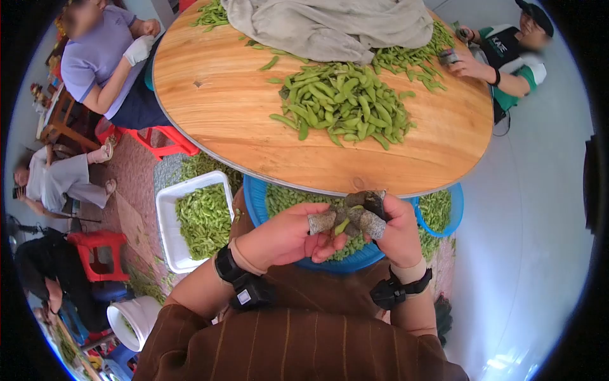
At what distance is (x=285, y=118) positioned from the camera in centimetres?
30.2

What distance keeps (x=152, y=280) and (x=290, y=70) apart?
1416 mm

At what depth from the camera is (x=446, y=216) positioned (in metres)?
1.00

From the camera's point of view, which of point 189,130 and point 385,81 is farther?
point 385,81

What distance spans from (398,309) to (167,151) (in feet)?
4.18

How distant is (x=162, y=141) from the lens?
3.485 feet

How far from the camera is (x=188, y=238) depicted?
78.5 cm

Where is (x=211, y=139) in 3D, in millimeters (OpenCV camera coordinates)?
(-153, -77, 299)

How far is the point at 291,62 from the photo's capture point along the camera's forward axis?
0.34 metres

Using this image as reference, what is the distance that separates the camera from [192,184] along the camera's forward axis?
2.424 feet

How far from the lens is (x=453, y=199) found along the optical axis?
1.00 meters

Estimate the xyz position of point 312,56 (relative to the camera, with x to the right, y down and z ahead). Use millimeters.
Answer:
(21, -250, 319)

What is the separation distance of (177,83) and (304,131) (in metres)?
0.31

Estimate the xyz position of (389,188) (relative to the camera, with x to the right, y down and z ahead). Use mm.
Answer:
(142, 6, 296)

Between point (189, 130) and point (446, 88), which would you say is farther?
point (446, 88)

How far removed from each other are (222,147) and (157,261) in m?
1.15

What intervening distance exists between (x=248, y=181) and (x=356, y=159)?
24.3 centimetres

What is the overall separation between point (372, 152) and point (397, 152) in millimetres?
49

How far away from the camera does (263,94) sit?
0.32m

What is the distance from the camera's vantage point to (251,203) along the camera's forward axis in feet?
1.38
